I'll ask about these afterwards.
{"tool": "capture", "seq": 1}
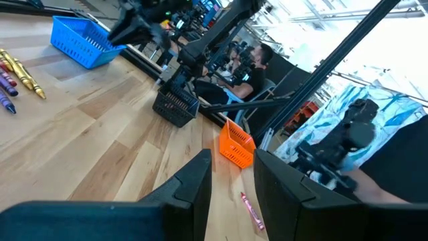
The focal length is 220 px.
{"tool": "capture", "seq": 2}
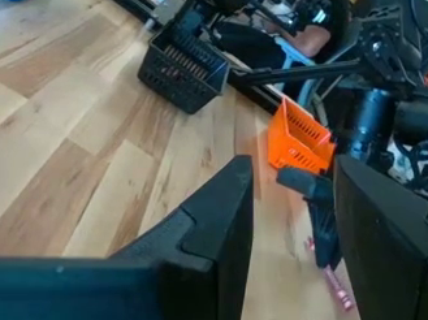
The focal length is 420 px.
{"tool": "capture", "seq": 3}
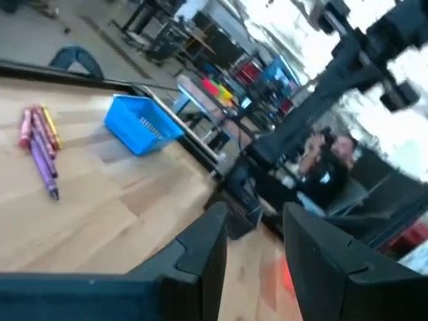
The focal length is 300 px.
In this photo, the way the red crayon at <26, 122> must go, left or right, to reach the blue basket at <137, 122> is right.
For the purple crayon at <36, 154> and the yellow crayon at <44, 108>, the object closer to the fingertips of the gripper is the purple crayon.
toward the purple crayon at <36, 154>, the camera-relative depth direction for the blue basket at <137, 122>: closer
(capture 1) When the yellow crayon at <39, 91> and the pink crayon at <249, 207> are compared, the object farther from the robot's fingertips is the pink crayon.
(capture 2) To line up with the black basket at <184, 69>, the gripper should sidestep left.
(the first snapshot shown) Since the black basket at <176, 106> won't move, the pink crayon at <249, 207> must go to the left in the image to meet it.
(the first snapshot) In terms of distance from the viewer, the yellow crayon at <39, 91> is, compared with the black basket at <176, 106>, closer.
